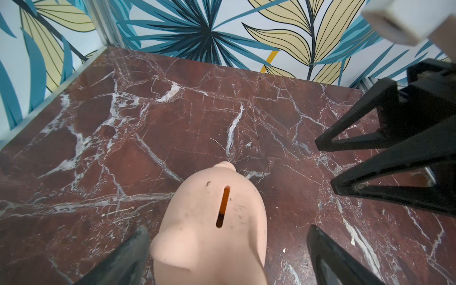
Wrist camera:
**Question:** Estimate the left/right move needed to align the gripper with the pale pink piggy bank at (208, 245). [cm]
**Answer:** left 1.3 cm

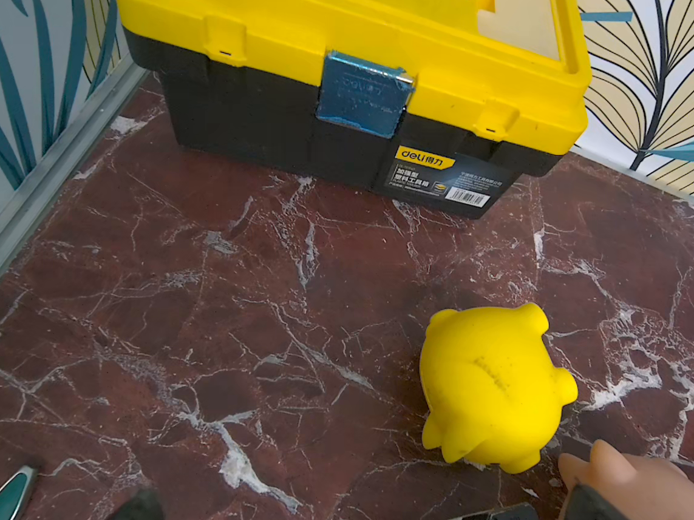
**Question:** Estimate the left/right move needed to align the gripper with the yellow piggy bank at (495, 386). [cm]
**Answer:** right 9.3 cm

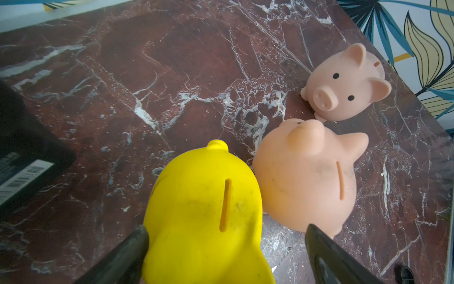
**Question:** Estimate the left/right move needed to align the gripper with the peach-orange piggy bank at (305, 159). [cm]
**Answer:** right 7.4 cm

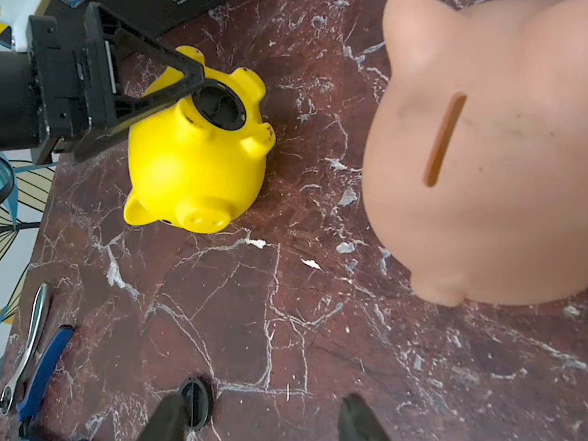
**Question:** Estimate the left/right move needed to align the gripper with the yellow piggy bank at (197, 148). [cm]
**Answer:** left 4.0 cm

